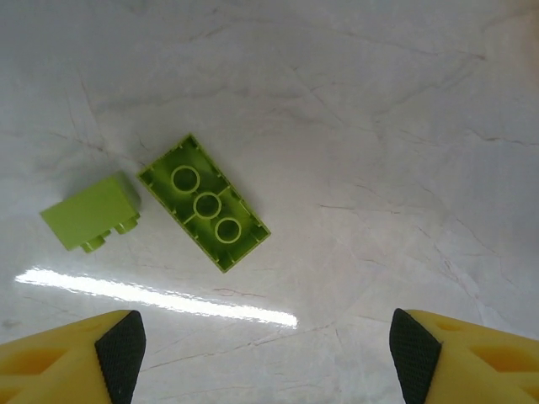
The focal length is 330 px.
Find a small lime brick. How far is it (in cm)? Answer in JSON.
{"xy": [91, 212], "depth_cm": 13.5}
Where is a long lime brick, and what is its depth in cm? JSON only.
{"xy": [204, 204], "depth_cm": 15.9}
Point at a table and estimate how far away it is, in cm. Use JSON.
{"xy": [397, 151], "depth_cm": 20.6}
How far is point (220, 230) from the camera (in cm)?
16.3
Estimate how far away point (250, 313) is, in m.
0.20
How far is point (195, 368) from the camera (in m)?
0.19
